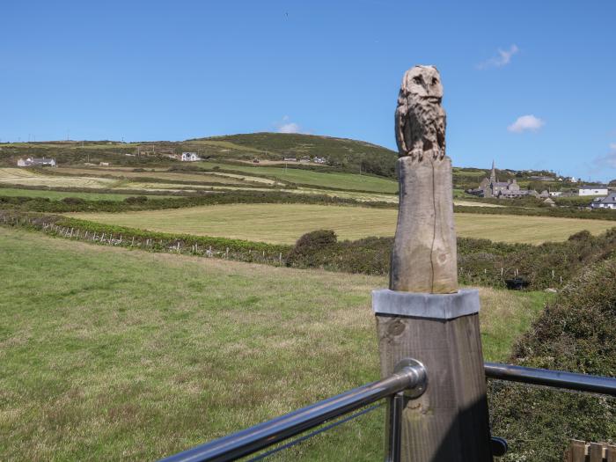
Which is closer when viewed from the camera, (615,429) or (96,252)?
(615,429)

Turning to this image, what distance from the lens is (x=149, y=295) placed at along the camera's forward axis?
22828 mm

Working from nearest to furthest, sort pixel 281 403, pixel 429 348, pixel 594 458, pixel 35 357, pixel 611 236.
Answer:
pixel 429 348 → pixel 594 458 → pixel 281 403 → pixel 35 357 → pixel 611 236

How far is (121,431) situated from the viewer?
8.70m

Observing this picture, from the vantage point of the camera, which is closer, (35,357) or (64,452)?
(64,452)

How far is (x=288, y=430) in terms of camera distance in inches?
85.4

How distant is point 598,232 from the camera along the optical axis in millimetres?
50781

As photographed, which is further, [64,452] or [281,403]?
[281,403]

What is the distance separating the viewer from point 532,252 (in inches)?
1406

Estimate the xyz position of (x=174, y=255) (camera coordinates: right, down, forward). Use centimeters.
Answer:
(-965, 178, 4219)

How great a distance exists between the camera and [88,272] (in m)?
28.5

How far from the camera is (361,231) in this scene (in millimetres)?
55156

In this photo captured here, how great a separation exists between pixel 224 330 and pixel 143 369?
426 cm

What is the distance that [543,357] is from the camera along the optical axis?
820cm

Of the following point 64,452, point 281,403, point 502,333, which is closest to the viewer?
point 64,452

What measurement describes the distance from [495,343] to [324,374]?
5391 millimetres

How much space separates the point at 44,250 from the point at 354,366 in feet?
99.9

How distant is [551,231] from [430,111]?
54.5m

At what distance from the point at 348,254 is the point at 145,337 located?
80.8 feet

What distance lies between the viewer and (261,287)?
1024 inches

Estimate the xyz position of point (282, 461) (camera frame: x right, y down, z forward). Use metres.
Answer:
(-0.11, 0.96, 2.41)

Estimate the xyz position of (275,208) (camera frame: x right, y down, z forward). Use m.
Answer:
(-4.08, -2.91, 74.00)

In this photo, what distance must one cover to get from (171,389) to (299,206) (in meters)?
65.0
